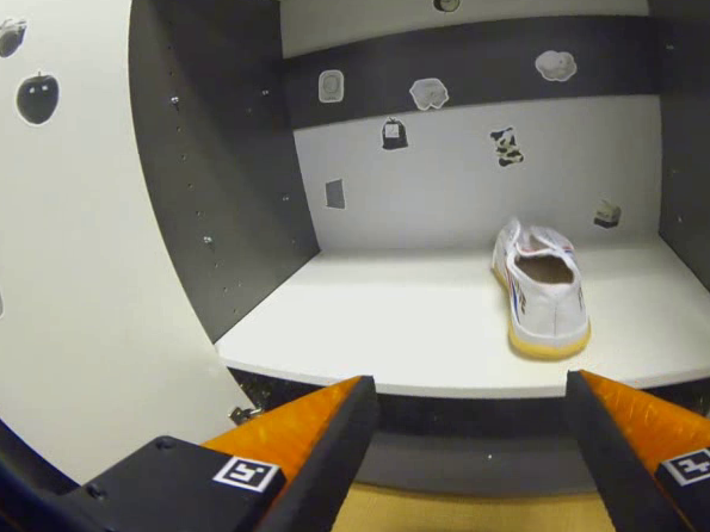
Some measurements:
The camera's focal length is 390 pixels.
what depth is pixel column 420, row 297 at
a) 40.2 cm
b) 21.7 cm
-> a
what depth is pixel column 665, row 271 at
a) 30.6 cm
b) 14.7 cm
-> a
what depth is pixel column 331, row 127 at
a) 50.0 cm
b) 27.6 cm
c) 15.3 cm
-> a
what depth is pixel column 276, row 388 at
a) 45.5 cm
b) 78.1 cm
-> a
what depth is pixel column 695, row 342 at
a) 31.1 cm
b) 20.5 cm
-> b
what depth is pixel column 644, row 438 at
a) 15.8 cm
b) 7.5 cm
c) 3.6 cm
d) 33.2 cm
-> b
